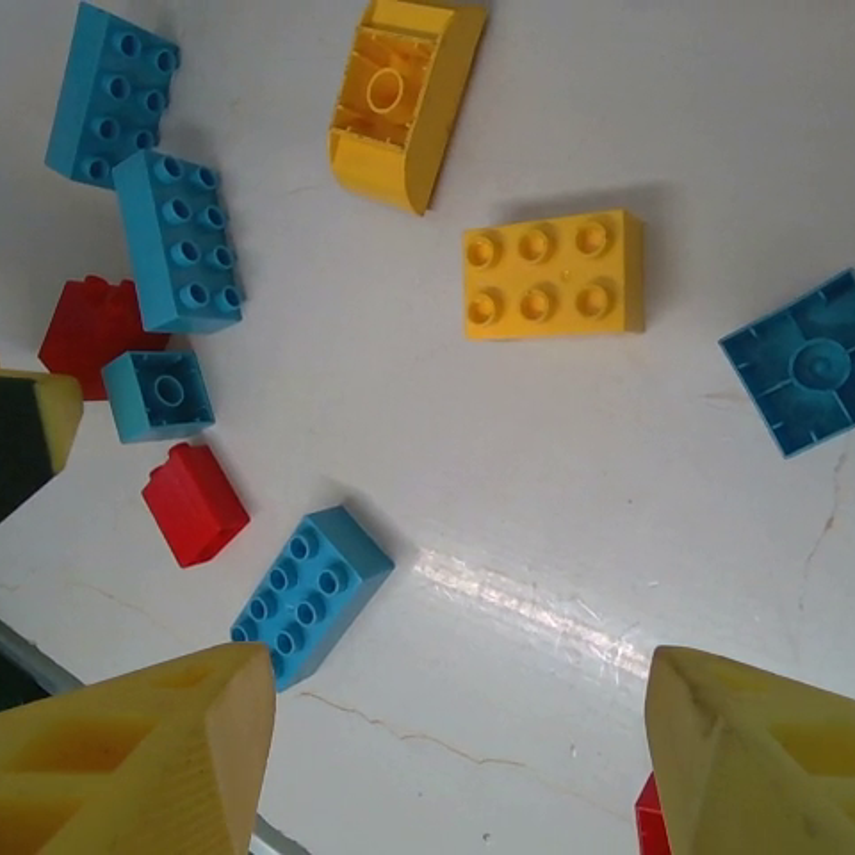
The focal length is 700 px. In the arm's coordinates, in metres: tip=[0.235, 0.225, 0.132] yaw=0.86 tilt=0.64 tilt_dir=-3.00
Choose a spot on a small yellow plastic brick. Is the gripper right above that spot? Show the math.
Small yellow plastic brick: at (567, 275)
Spot straight below the gripper: (665, 524)
Offset right in the picture ≈ -0.022 m
Offset up in the picture ≈ 0.068 m
Picture right, in the arm's axes = (cos(yaw), sin(yaw)) = (cos(0.86), sin(0.86)) = (0.652, 0.758)
Picture up, in the arm's axes = (-sin(yaw), cos(yaw)) = (-0.758, 0.652)
Move = offset right · picture right + offset up · picture up = -0.022 · (0.652, 0.758) + 0.068 · (-0.758, 0.652) = (-0.066, 0.028) m
Goal = tip + move = (0.235, 0.225) + (-0.066, 0.028) = (0.169, 0.253) m
Distance to move = √((-0.066)² + 0.028²) = 0.072 m
Lined up (within 0.02 m)? 0.072 ≥ 0.02, so no
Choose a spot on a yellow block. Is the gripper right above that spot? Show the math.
Yellow block: at (412, 52)
Spot straight below the gripper: (665, 524)
Offset right in the picture ≈ -0.071 m
Offset up in the picture ≈ 0.137 m
Picture right, in the arm's axes = (cos(yaw), sin(yaw)) = (cos(0.86), sin(0.86)) = (0.652, 0.758)
Picture up, in the arm's axes = (-sin(yaw), cos(yaw)) = (-0.758, 0.652)
Move = offset right · picture right + offset up · picture up = -0.071 · (0.652, 0.758) + 0.137 · (-0.758, 0.652) = (-0.150, 0.036) m
Goal = tip + move = (0.235, 0.225) + (-0.150, 0.036) = (0.085, 0.261) m
Distance to move = √((-0.150)² + 0.036²) = 0.154 m
Lined up (within 0.02 m)? 0.154 ≥ 0.02, so no
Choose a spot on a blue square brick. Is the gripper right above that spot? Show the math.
Blue square brick: at (820, 364)
Spot straight below the gripper: (665, 524)
Offset right in the picture ≈ 0.038 m
Offset up in the picture ≈ 0.045 m
Picture right, in the arm's axes = (cos(yaw), sin(yaw)) = (cos(0.86), sin(0.86)) = (0.652, 0.758)
Picture up, in the arm's axes = (-sin(yaw), cos(yaw)) = (-0.758, 0.652)
Move = offset right · picture right + offset up · picture up = 0.038 · (0.652, 0.758) + 0.045 · (-0.758, 0.652) = (-0.009, 0.058) m
Goal = tip + move = (0.235, 0.225) + (-0.009, 0.058) = (0.226, 0.283) m
Distance to move = √((-0.009)² + 0.058²) = 0.059 m
Lined up (within 0.02 m)? 0.059 ≥ 0.02, so no
